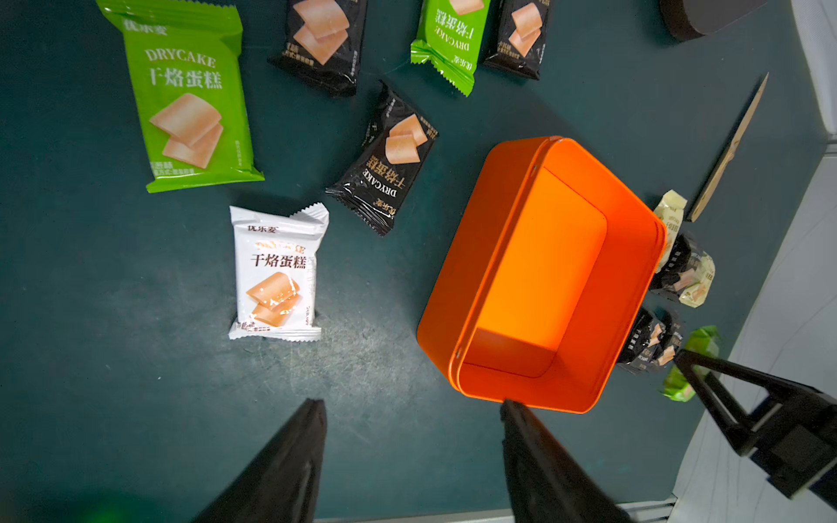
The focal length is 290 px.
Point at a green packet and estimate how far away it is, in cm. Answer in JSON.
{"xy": [451, 24], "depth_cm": 18.8}
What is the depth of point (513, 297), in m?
0.277
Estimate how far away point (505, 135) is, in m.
0.239
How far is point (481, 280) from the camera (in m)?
0.197
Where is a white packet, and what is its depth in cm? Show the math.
Location: (277, 242)
Edge pixels: (277, 337), (279, 216)
Size in the image = √((279 - 277)² + (337 - 216)²) = 121 px
Actual size ≈ 7.1 cm
Depth = focal length × actual size / size in the image = 290 × 7.1 / 121 = 17.0 cm
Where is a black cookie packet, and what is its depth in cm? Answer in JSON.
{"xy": [515, 57], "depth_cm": 21.2}
